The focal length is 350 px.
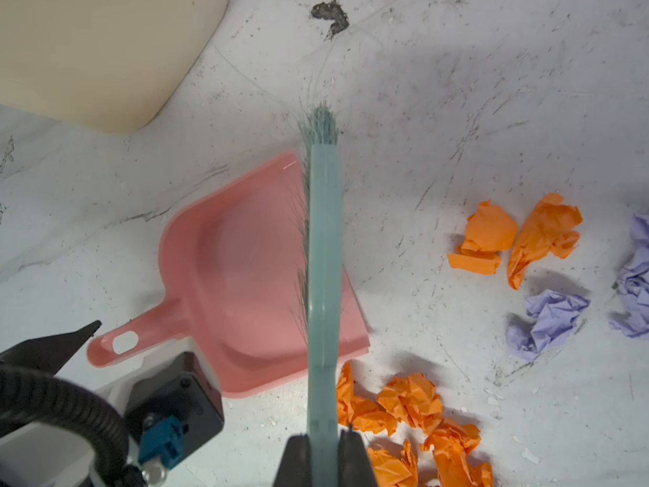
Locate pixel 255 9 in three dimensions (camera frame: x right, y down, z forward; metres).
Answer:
(-0.055, -0.174, 0.284)

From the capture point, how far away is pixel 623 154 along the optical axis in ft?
0.676

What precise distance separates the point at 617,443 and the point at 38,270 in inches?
19.47

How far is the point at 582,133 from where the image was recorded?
0.698 feet

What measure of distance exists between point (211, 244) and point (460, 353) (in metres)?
0.201

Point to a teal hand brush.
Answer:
(322, 272)

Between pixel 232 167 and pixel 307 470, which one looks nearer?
pixel 307 470

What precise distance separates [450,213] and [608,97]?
0.105m

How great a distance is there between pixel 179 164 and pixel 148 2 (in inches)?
4.33

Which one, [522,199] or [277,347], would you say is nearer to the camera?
[522,199]

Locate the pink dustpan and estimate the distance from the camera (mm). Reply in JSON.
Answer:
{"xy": [244, 272], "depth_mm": 282}

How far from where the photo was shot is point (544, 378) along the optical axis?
0.217 meters

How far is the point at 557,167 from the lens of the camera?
216mm

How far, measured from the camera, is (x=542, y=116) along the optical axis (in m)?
0.219

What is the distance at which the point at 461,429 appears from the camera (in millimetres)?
224

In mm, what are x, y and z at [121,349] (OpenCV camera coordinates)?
(-178, 87, 306)

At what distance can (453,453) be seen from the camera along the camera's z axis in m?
0.221

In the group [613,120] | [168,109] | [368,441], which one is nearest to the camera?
[613,120]

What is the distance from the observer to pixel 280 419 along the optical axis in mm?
271
